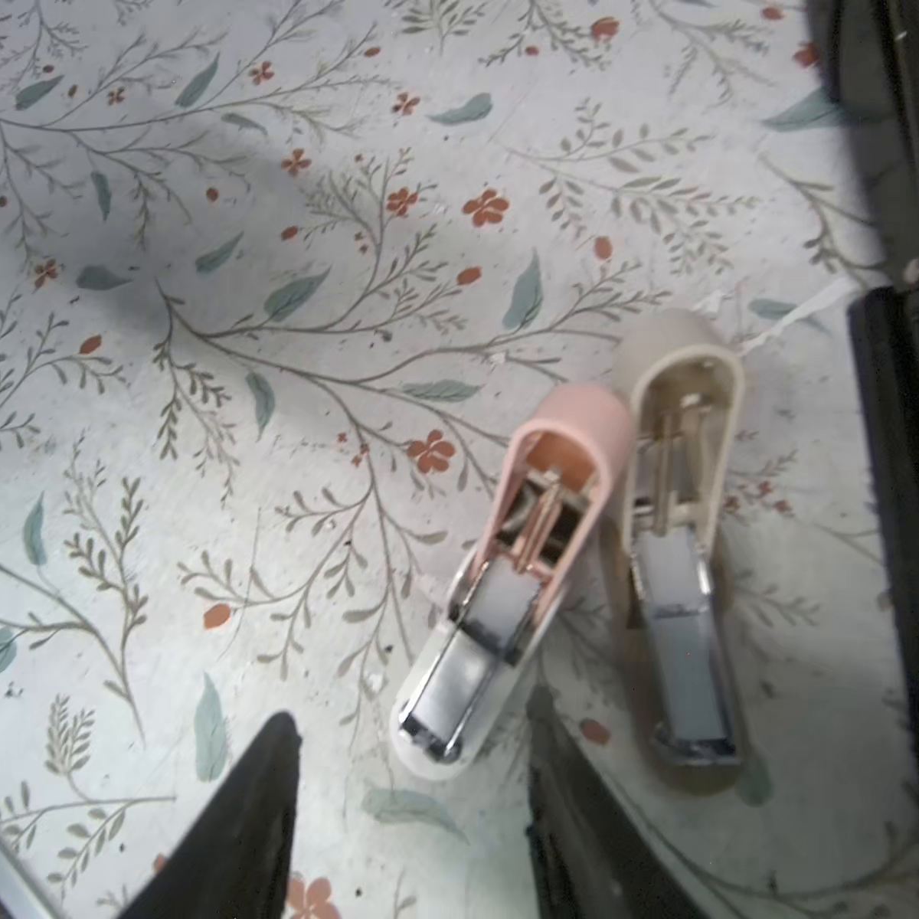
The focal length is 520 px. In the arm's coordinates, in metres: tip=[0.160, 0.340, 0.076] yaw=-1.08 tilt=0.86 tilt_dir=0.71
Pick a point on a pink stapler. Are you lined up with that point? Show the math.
Pink stapler: pixel (500, 606)
Spot straight below the gripper: (451, 714)
Error right in the picture ≈ 0.015 m
Error up in the picture ≈ 0.027 m
Picture right, in the arm's axes = (cos(yaw), sin(yaw)) = (cos(-1.08), sin(-1.08)) = (0.471, -0.882)
Picture up, in the arm's axes = (-sin(yaw), cos(yaw)) = (0.882, 0.471)
Move = error right × picture right + error up × picture up = 0.015 × (0.471, -0.882) + 0.027 × (0.882, 0.471) = (0.031, -0.001) m
Target = tip + move = (0.160, 0.340) + (0.031, -0.001) = (0.191, 0.339) m
Length of the move = √(0.031² + (-0.001)²) = 0.031 m
Lined up (within 0.02 m)? 0.031 ≥ 0.02, so no
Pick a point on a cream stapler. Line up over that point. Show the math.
Cream stapler: pixel (680, 557)
Spot straight below the gripper: (451, 714)
Error right in the picture ≈ 0.063 m
Error up in the picture ≈ 0.037 m
Picture right, in the arm's axes = (cos(yaw), sin(yaw)) = (cos(-1.08), sin(-1.08)) = (0.471, -0.882)
Picture up, in the arm's axes = (-sin(yaw), cos(yaw)) = (0.882, 0.471)
Move = error right × picture right + error up × picture up = 0.063 × (0.471, -0.882) + 0.037 × (0.882, 0.471) = (0.062, -0.038) m
Target = tip + move = (0.160, 0.340) + (0.062, -0.038) = (0.222, 0.302) m
Length of the move = √(0.062² + (-0.038)²) = 0.073 m
Lined up before moving (within 0.02 m)? 0.073 ≥ 0.02, so no
